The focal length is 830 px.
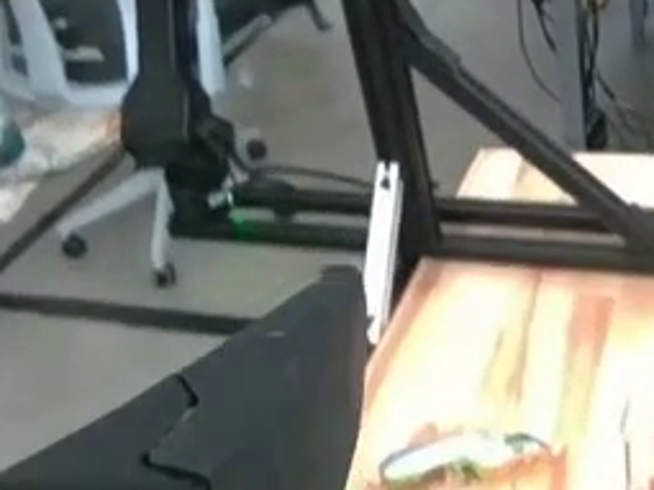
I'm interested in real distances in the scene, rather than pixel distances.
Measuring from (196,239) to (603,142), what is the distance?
4.053 feet

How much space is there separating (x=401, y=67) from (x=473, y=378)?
25.3 centimetres

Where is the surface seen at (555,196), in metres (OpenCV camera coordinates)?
(0.221, -0.047, 0.789)

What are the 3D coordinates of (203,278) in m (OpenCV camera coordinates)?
(-0.307, 0.081, 2.294)

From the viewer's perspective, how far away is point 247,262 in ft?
7.543

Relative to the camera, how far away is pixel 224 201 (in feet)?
2.911

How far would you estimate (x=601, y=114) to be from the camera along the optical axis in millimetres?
1814

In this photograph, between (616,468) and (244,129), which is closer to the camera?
(616,468)

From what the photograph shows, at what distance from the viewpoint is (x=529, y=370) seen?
25.42 inches

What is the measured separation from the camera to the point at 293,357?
8.0 cm

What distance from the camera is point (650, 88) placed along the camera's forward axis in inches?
91.39

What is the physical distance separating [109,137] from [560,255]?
2557 mm

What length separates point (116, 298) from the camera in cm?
231.4

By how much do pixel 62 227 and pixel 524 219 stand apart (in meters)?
2.043

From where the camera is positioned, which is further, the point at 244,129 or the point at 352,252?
the point at 244,129

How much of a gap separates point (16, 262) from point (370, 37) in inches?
83.79

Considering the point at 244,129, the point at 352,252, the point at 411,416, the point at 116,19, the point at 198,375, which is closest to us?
the point at 198,375

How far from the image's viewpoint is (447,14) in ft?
9.723

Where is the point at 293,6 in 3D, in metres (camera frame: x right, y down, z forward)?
(-0.134, -1.000, 3.513)

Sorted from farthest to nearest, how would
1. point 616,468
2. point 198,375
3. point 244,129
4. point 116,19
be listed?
point 244,129
point 116,19
point 616,468
point 198,375

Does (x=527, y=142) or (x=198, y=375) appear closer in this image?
(x=198, y=375)

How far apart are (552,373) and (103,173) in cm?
242.8

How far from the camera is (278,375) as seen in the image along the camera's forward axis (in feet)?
0.252
